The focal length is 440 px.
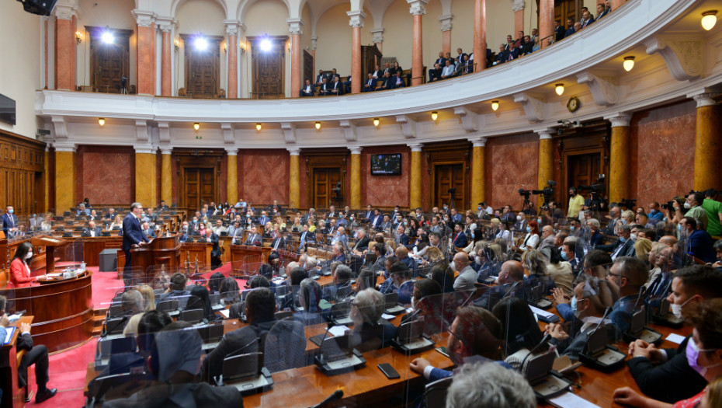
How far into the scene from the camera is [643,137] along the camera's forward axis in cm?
923

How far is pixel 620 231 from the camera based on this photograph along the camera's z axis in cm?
622

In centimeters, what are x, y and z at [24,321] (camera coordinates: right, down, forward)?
(-352, 123, 458)

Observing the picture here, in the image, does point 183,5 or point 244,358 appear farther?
point 183,5

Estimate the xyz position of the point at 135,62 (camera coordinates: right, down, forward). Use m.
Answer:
(-9.15, -5.73, 17.75)

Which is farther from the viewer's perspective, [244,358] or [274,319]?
[274,319]

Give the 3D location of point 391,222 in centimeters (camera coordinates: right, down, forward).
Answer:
(90, 55, 1280)

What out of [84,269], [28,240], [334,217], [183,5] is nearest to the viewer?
[84,269]

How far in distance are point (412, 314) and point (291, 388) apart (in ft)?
3.66

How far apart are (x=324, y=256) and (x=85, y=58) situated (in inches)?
597

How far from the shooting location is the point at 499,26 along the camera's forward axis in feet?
51.1

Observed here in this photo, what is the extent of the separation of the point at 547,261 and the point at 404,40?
15.2 m

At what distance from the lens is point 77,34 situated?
16969mm

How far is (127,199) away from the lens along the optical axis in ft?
56.1

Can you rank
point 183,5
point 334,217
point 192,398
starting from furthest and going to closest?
point 183,5 → point 334,217 → point 192,398

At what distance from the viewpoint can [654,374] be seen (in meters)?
2.32

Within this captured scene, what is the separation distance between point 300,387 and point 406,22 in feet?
58.0

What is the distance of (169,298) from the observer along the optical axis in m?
4.88

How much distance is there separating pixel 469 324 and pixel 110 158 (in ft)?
58.6

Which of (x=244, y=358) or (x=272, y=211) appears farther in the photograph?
(x=272, y=211)

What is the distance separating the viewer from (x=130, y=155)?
56.3ft

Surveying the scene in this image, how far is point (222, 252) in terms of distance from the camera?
11.8 metres

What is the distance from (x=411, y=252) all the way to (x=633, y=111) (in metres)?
5.68
